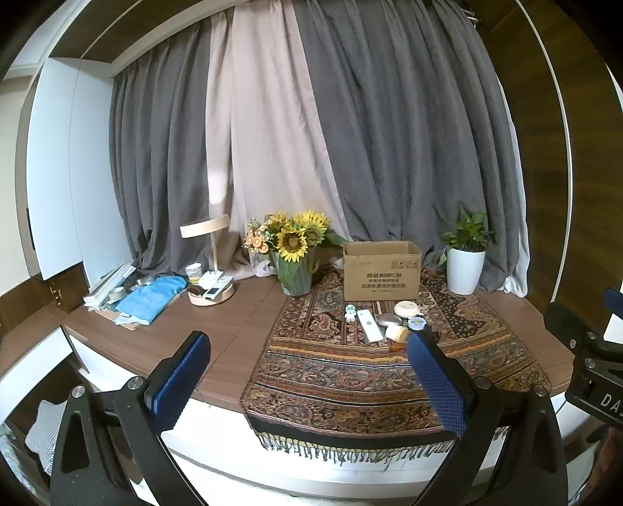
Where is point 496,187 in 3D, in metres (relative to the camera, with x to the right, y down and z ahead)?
(0.586, -0.241, 0.547)

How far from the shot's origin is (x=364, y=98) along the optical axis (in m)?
0.64

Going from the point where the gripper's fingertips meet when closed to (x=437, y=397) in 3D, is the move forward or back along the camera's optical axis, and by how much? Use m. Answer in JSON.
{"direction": "back", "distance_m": 0.055}

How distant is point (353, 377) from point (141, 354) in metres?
0.57

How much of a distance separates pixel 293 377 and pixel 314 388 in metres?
0.05

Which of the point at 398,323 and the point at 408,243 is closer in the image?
the point at 398,323

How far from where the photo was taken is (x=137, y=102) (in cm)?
70.4

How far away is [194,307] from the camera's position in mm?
757

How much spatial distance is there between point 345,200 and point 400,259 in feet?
1.09

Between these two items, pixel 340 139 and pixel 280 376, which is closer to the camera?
pixel 280 376

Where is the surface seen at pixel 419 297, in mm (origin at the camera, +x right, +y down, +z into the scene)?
(353, 105, 700)

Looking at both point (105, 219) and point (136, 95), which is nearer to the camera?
point (136, 95)

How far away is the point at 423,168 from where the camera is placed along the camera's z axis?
66.8 cm

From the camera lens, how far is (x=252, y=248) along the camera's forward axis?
2.266ft

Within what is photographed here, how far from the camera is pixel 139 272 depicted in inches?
39.81

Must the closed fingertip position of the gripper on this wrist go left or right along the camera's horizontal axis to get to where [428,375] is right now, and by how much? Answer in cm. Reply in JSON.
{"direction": "right", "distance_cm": 5.2}

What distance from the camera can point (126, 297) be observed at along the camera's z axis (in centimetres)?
74.5

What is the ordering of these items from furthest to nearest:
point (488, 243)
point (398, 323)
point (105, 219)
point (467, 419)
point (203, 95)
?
point (105, 219), point (203, 95), point (488, 243), point (398, 323), point (467, 419)

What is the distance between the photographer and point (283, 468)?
1.521ft

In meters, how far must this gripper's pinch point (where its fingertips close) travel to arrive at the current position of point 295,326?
0.51

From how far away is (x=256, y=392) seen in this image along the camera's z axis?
416 millimetres

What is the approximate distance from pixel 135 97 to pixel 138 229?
693 mm

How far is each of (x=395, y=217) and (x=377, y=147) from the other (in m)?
0.25

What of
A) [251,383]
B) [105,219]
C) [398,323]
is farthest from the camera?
[105,219]

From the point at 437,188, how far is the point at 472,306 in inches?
16.88

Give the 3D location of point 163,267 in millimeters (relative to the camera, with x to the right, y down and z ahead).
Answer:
(-712, 19, 1017)

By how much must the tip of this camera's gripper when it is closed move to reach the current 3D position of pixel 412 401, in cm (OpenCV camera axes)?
(18.9, 21.4, 22.2)
